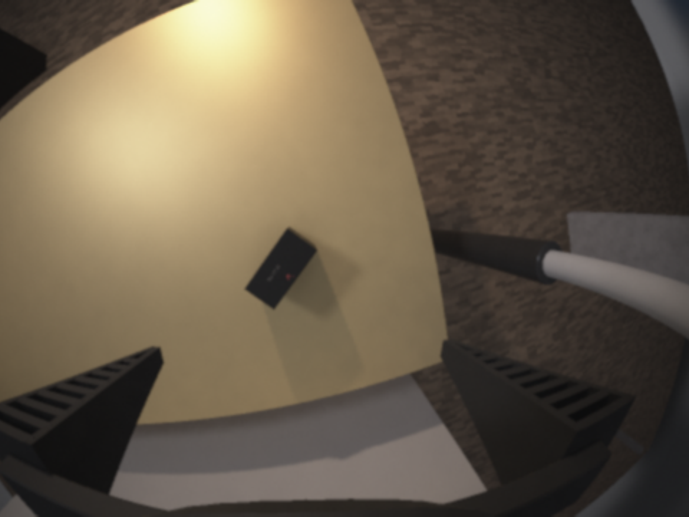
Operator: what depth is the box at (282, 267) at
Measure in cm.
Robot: ~38.5 centimetres.
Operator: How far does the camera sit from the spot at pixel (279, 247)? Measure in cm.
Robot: ~38.1 centimetres.
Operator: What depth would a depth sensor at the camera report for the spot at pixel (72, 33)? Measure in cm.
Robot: ~94.6 centimetres.
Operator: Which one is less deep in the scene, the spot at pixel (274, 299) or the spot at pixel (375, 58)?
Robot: The spot at pixel (274, 299).
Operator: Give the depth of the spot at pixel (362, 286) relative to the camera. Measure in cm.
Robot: ~49.7 centimetres.
